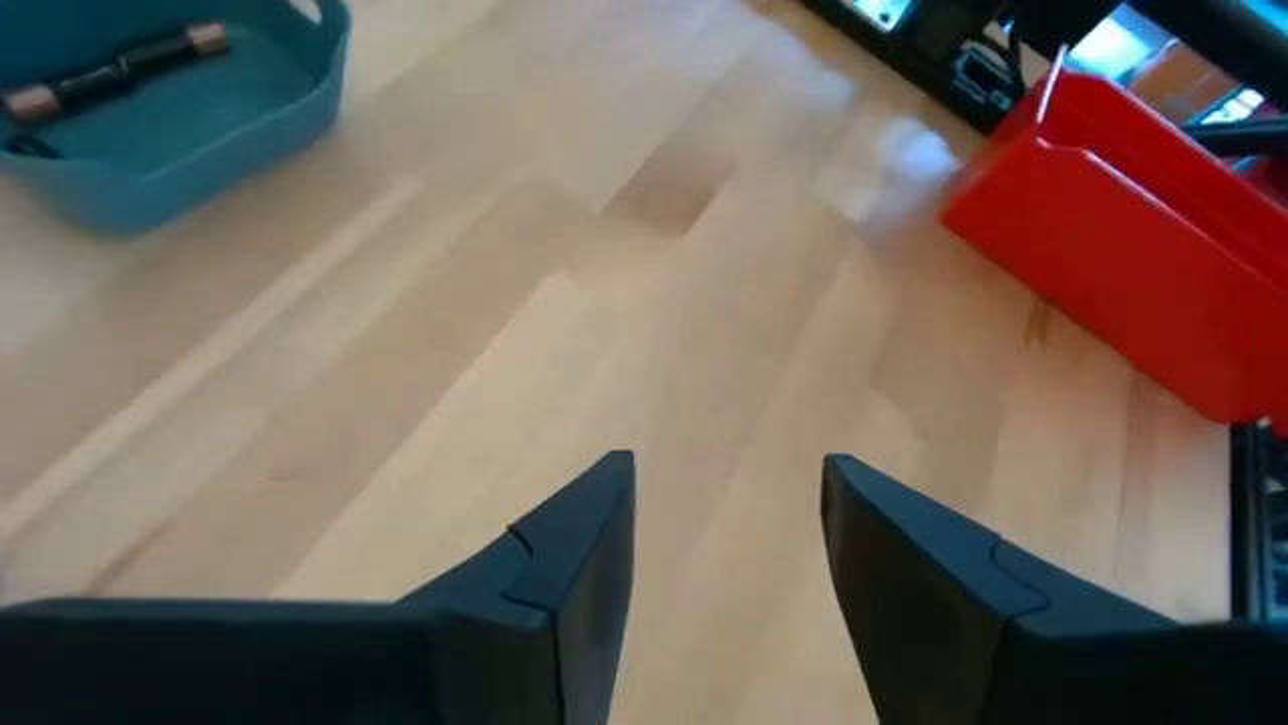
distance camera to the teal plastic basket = 30.0 centimeters.
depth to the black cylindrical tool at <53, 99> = 28.7 centimeters.
